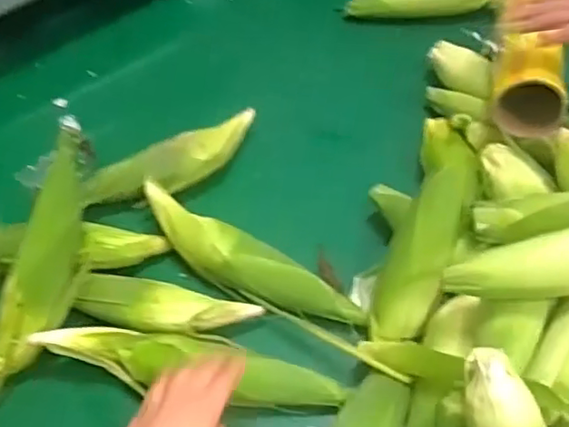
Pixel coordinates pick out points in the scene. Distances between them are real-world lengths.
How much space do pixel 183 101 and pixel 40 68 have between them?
0.248 m

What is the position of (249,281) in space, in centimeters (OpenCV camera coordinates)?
(-4.4, 8.4, 75.4)

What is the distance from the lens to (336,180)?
35.20 inches

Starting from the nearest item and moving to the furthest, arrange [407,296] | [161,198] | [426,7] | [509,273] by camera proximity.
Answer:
[509,273]
[407,296]
[161,198]
[426,7]

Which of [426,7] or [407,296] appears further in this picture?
[426,7]

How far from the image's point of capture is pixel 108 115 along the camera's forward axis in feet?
3.444

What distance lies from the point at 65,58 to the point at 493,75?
2.280 feet

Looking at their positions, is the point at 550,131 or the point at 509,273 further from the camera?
the point at 550,131

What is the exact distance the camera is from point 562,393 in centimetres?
58.1

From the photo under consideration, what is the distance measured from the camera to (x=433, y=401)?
2.093 ft

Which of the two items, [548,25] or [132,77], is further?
[132,77]

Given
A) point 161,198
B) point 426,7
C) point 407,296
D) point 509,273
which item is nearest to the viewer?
point 509,273

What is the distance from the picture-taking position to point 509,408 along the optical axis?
0.511 meters

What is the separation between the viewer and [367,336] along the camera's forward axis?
723 mm

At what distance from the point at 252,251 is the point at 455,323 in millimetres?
250

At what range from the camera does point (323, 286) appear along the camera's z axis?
2.421 feet

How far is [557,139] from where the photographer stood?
2.594 ft

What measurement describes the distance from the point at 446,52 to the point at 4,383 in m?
0.760

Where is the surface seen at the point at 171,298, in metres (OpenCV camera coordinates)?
(-0.135, 0.102, 0.731)

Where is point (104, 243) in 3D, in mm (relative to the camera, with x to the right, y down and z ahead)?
(-232, 39, 789)

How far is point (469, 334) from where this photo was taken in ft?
2.209

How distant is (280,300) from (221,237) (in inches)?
4.18

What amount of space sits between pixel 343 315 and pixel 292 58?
1.733 ft
